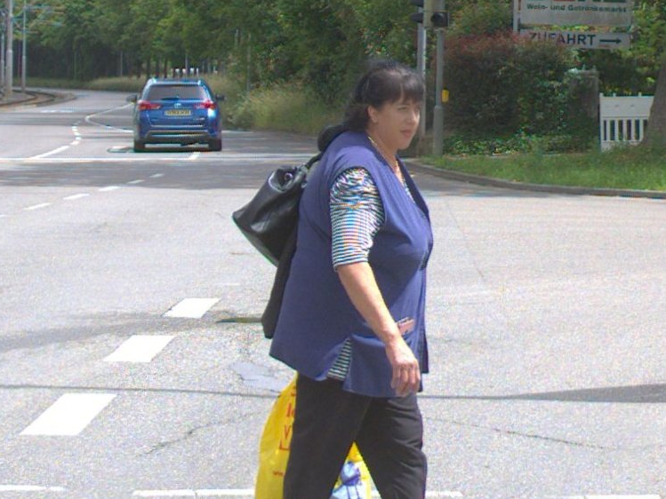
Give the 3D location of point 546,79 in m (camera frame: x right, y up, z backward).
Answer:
(3.74, 2.97, -53.25)

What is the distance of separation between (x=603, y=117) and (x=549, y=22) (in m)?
2.43

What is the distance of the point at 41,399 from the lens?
14131mm

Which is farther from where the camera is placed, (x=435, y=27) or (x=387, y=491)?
(x=435, y=27)

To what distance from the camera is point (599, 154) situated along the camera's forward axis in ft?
156

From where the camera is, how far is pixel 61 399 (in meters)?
14.1

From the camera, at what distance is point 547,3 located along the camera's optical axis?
55.0 m

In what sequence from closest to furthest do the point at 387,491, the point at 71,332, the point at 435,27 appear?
the point at 387,491 → the point at 71,332 → the point at 435,27

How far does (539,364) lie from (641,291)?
5.69 m

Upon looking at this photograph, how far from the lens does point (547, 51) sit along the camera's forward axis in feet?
176

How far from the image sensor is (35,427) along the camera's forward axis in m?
13.1

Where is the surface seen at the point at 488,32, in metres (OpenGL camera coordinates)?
(2.82, 3.92, -55.14)

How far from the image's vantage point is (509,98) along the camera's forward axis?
53.3 metres

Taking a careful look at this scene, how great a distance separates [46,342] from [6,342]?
0.23m

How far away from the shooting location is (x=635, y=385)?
49.5 feet

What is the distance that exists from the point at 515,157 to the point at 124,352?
3259cm

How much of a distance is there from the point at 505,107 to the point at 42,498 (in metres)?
42.6

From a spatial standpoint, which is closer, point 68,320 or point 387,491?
point 387,491

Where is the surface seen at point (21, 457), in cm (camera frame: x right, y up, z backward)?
(-123, -82, -1217)

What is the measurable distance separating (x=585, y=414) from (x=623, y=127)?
39934mm

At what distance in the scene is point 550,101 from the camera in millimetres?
53695

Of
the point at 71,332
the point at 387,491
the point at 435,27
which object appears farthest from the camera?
the point at 435,27
